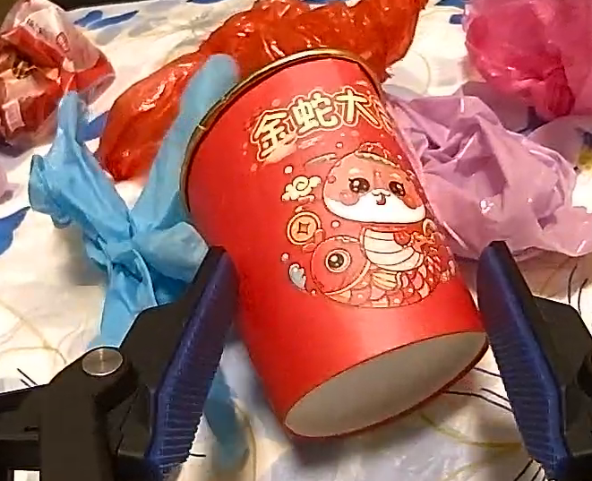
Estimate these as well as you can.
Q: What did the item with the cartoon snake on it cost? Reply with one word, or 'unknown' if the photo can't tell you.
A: Unknown
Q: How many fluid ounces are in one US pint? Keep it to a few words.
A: 16 fluid ounces
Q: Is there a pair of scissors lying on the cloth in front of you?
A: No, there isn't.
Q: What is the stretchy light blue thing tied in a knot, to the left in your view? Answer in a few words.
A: A knotted plastic bag or glove
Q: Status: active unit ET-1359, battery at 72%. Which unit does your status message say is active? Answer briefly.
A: ET-1359
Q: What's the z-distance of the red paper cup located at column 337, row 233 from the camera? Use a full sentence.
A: From where the picture was taken, the red paper cup located at column 337, row 233 is about 0.116 meters away.
